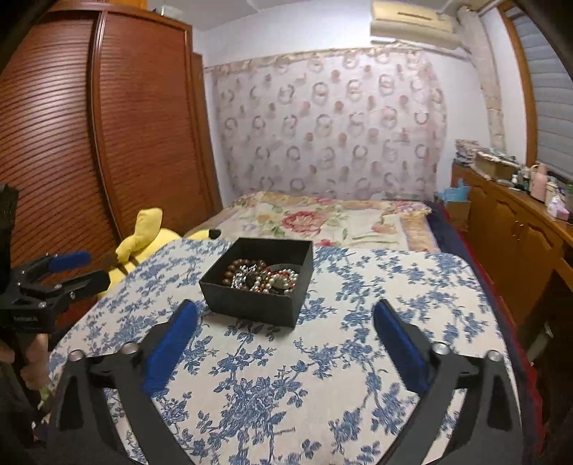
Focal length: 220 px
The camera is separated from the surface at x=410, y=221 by 108.5 centimeters.
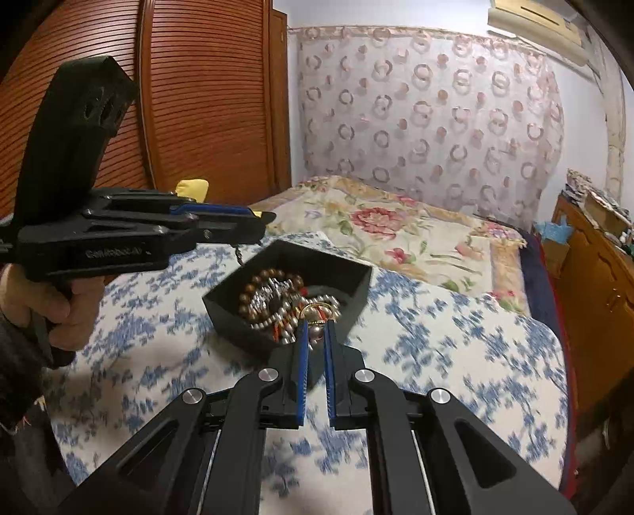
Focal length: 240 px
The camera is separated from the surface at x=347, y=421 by 6.7 centimeters.
